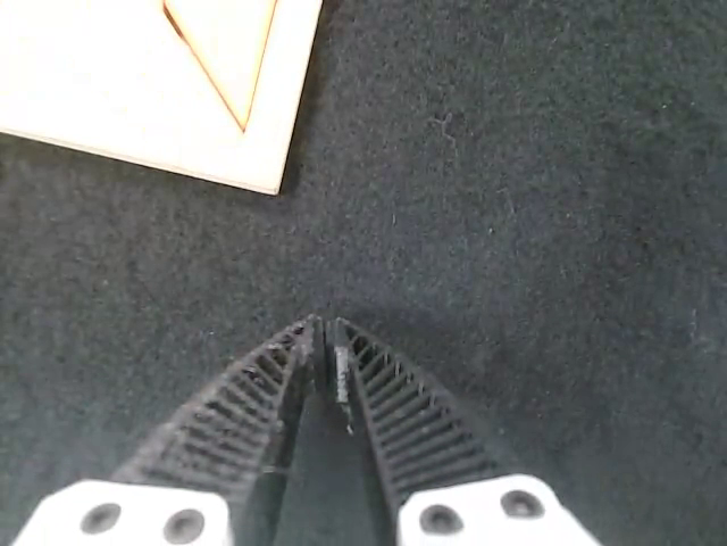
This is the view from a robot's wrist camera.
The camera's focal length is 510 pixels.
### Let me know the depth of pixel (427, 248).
roughly 15.0 cm

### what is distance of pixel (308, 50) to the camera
roughly 14.6 cm

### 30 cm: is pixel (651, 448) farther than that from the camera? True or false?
false

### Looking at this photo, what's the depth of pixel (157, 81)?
roughly 14.1 cm

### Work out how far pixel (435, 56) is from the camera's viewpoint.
roughly 15.1 cm

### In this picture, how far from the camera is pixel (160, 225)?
roughly 14.2 cm

